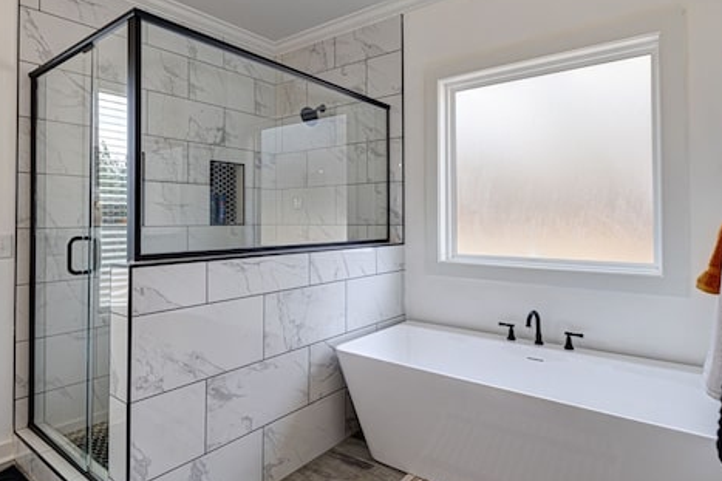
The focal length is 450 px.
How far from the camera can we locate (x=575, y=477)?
180 cm

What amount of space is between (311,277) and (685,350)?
70.8 inches

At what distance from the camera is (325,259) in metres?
2.48

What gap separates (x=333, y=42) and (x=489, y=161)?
5.07 ft

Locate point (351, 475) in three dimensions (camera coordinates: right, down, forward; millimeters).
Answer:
(-50, 1150, 2331)

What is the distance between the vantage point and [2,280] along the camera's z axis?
235cm

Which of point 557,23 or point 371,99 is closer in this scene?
point 557,23

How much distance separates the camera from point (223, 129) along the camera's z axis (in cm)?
232

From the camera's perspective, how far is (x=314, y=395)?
96.7 inches

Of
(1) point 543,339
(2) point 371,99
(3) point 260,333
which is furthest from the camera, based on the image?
(2) point 371,99

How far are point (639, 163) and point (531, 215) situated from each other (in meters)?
0.61

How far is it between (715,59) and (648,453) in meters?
1.70

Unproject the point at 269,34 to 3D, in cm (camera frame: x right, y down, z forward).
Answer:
(-74, -166, 354)

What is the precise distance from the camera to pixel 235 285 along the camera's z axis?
2.00 meters

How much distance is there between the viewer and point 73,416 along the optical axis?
223cm

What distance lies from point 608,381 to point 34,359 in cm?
294

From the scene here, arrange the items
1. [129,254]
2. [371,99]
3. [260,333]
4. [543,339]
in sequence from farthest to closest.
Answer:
[371,99]
[543,339]
[260,333]
[129,254]

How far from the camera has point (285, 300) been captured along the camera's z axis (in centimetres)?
225

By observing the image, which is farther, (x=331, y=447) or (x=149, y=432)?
(x=331, y=447)

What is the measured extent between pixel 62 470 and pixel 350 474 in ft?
4.28

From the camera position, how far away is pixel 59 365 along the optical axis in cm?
237

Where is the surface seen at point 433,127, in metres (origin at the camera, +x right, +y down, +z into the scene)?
(0.46, -0.73, 2.90)

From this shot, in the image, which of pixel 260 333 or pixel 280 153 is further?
pixel 280 153
